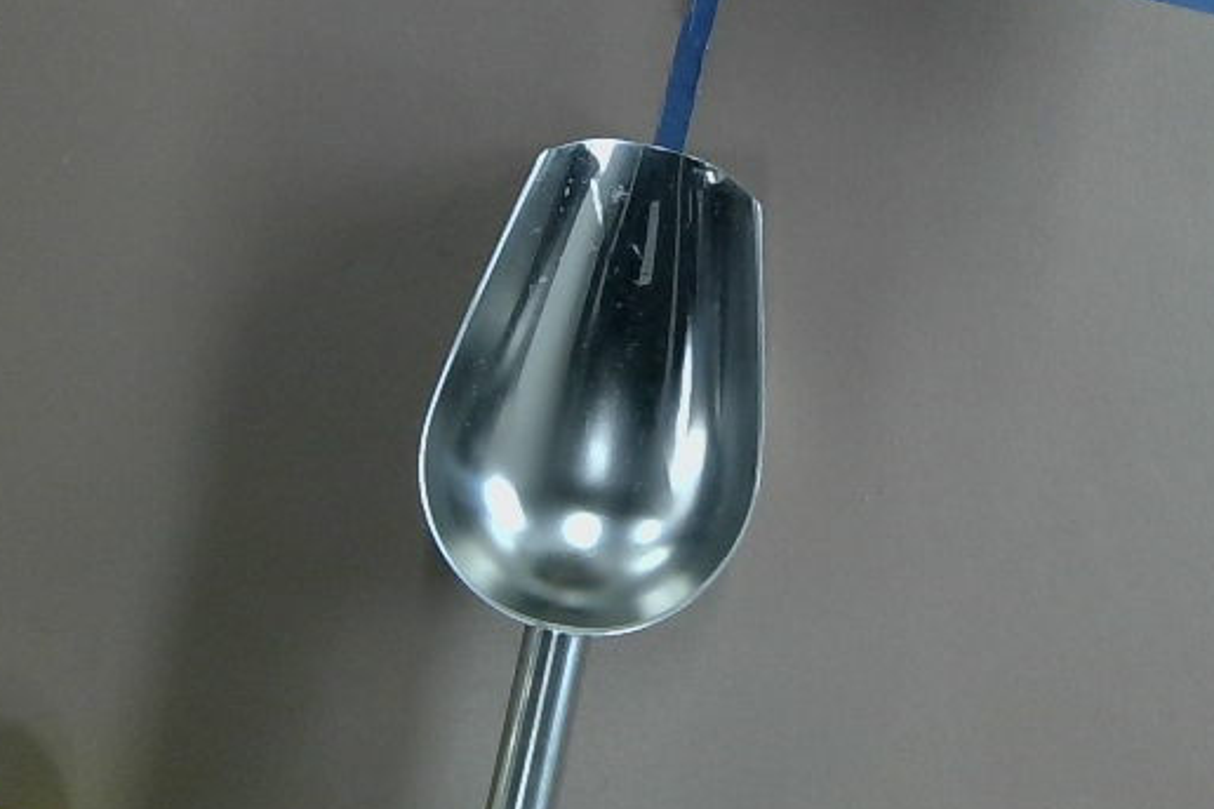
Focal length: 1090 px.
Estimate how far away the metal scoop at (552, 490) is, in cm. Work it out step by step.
Real span ~ 9.7 cm
Endpoints: (422, 490), (754, 490)
Span in pixels = 754 - 422 = 332 px
Depth = focal length * real span / span in pixels = 1090 * 9.7 / 332 = 31.8 cm
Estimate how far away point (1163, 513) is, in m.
0.36
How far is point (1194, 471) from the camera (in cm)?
35.7
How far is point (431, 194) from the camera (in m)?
0.35
